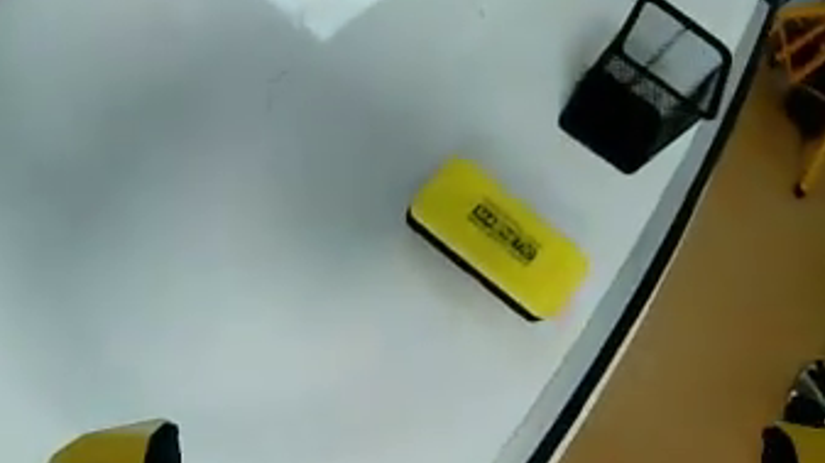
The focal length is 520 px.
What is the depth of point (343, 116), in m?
0.337
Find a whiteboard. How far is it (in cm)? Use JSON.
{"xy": [165, 148], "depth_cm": 29.6}
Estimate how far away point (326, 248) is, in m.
0.303
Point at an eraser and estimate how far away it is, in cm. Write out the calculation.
Pixel: (495, 241)
Edge pixels: (427, 181), (572, 299)
Size in pixels = √((572 - 427)² + (299 - 181)²) = 187 px
Physical size ≈ 11.2 cm
Depth = focal length · physical size / size in pixels = 520 · 11.2 / 187 = 31.1 cm
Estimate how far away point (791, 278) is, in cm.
141.3
